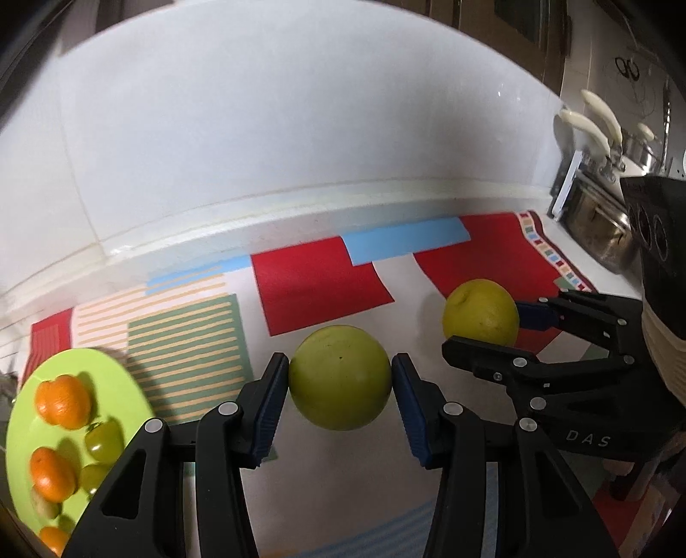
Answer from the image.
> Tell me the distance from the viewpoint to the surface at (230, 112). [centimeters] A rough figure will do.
15 centimeters
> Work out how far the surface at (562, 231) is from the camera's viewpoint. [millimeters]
374 millimeters
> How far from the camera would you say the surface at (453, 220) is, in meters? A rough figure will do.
0.29 meters
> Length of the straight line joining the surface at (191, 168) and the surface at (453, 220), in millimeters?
283 millimeters
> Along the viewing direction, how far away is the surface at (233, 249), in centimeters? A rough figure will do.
22 centimeters
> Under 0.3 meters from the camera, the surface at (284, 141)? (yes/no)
yes
